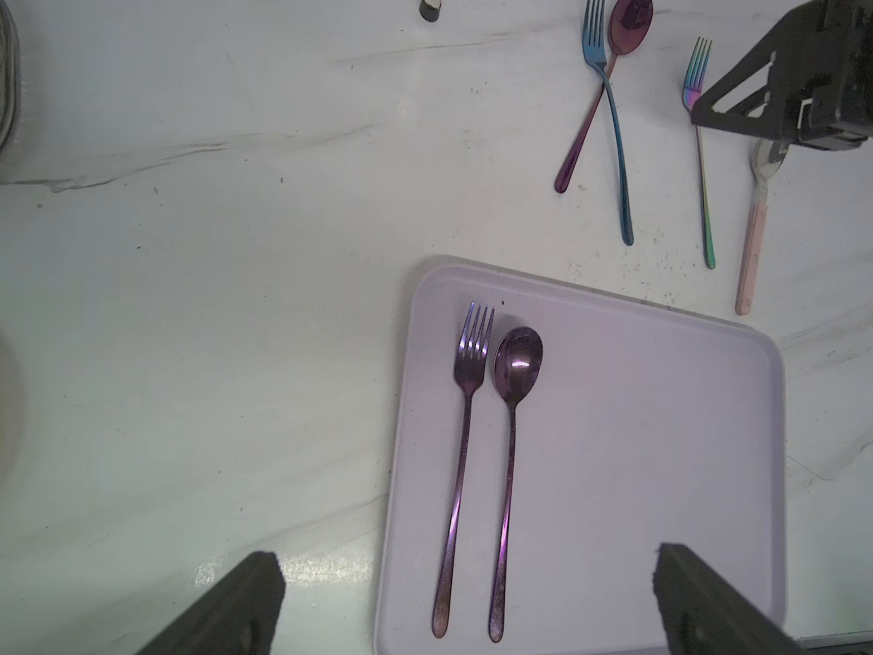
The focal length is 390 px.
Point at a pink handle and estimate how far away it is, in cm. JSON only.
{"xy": [752, 245], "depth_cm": 39.6}
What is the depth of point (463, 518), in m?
0.278
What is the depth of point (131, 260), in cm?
22.7
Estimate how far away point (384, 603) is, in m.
0.256
